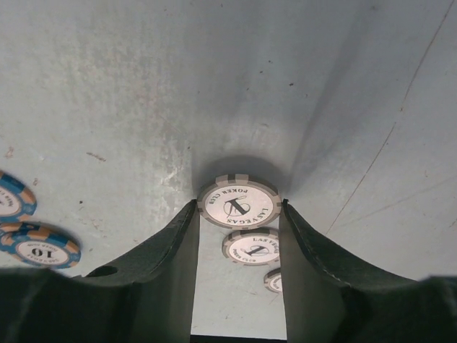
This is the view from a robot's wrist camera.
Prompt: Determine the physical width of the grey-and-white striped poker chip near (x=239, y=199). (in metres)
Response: My estimate is 0.039 metres.

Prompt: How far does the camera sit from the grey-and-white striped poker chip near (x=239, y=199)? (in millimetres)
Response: Depth: 144 millimetres.

